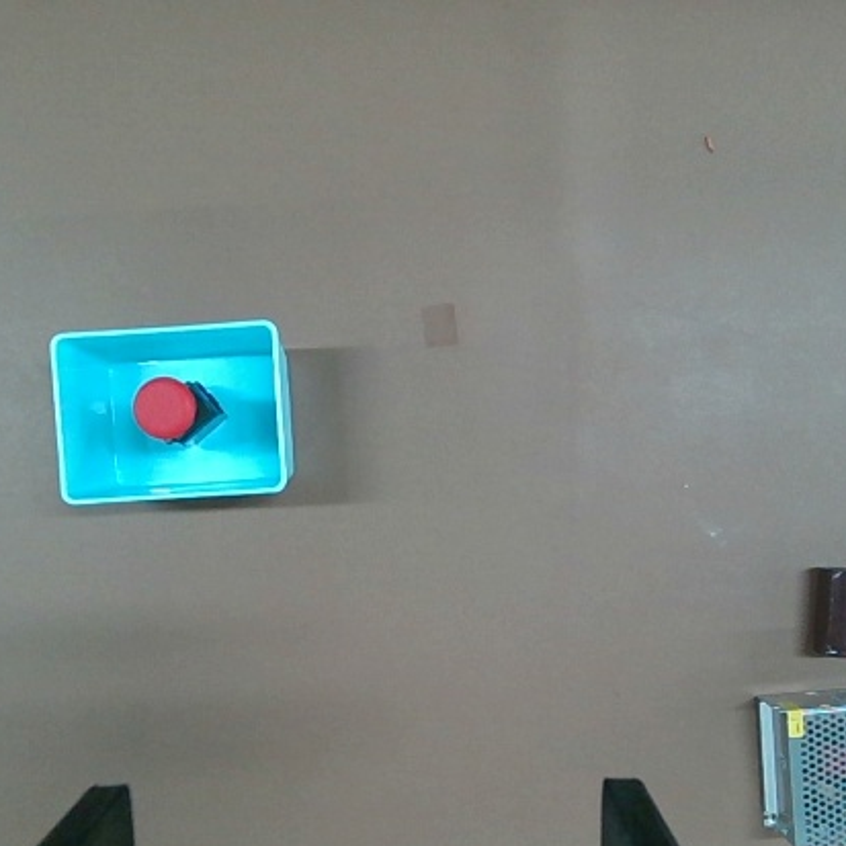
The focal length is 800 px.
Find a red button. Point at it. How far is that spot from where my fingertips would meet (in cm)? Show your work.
Where the fingertips would meet: pixel (372, 800), depth ≈ 16.4 cm
Red button: pixel (162, 404), depth ≈ 48.2 cm
Ahead = object depth − fingertip depth = 48.2 − 16.4 = 31.8 cm
Right of the fingertips ≈ -14.7 cm
Down from the fingertips ≈ -12.1 cm
Distance = √(ahead² + right² + down²) = √(31.8² + (-14.7)² + (-12.1)²) = 37.1 cm
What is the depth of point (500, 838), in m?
0.582
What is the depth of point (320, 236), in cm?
56.4
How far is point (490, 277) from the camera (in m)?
0.564
